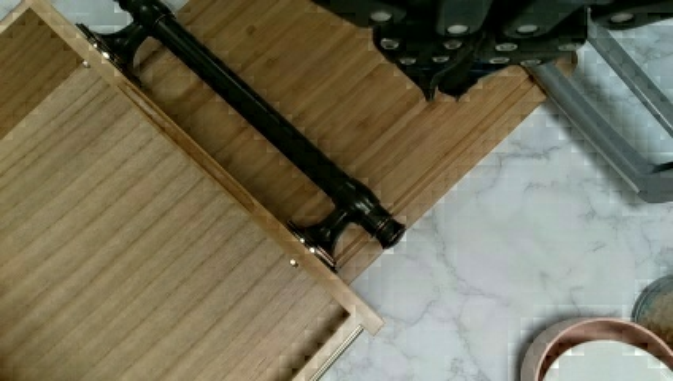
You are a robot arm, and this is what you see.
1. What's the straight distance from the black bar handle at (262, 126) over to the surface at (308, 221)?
9.7cm.
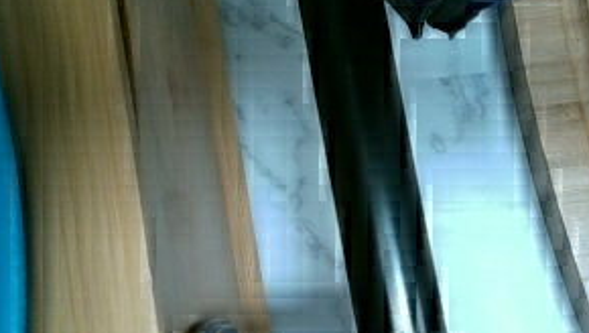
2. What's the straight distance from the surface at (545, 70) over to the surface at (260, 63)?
12.0cm.
